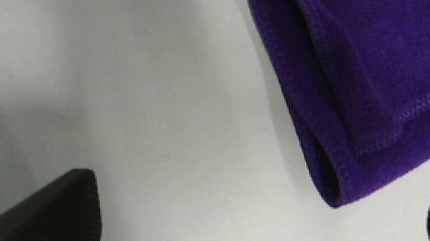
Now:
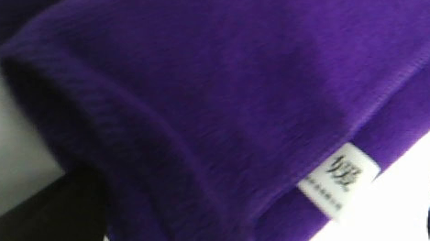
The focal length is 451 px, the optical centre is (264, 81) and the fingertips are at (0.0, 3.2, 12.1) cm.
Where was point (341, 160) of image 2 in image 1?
out of view
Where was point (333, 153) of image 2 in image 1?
out of view
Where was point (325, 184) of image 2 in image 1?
out of view
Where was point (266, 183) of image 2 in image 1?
[414, 97]
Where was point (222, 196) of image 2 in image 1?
[381, 96]
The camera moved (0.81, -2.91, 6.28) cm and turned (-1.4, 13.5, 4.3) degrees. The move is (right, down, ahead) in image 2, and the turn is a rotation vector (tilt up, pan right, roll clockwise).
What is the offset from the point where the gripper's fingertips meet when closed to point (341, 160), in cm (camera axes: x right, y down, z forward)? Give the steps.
Match in image 1: out of view, so can't triangulate
Depth ≈ 15.0 cm
Right of the camera = (x - centre x) × depth / focal length = (341 - 264) × 15.0 / 451 = 2.6 cm
Down from the camera = (y - centre y) × depth / focal length = (160 - 81) × 15.0 / 451 = 2.6 cm
Offset = (right, down, depth) - fingertips = (2.6, 2.6, 15.0) - (0.0, 3.2, 12.1) = (2.6, -0.6, 2.9) cm
Would the fingertips close on that exact spot? no
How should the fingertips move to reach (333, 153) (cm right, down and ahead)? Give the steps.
Match in image 1: out of view, so can't triangulate
Depth ≈ 14.9 cm
Right of the camera = (x - centre x) × depth / focal length = (333 - 264) × 14.9 / 451 = 2.3 cm
Down from the camera = (y - centre y) × depth / focal length = (153 - 81) × 14.9 / 451 = 2.4 cm
Offset = (right, down, depth) - fingertips = (2.3, 2.4, 14.9) - (0.0, 3.2, 12.1) = (2.3, -0.8, 2.8) cm
Would the fingertips close on that exact spot? no
